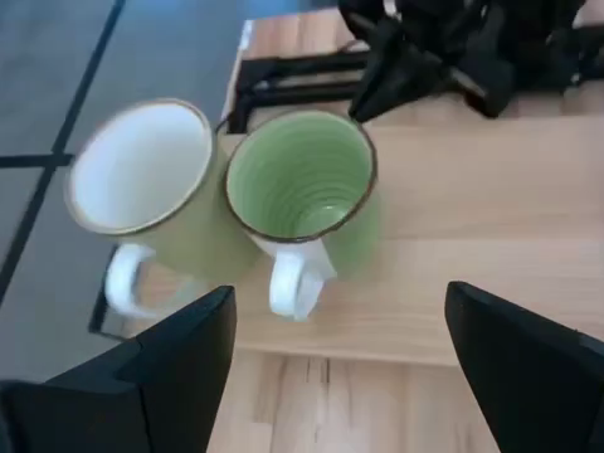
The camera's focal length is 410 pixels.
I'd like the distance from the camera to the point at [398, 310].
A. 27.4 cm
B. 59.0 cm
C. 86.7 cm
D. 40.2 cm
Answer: A. 27.4 cm
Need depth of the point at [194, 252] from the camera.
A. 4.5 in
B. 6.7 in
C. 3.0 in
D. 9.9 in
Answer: D. 9.9 in
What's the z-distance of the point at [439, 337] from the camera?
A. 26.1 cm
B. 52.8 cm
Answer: A. 26.1 cm
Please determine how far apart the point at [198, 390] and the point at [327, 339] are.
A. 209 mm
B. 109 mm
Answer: A. 209 mm
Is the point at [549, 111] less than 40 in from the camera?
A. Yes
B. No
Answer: A. Yes
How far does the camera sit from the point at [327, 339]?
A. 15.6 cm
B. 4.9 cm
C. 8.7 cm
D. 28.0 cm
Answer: D. 28.0 cm
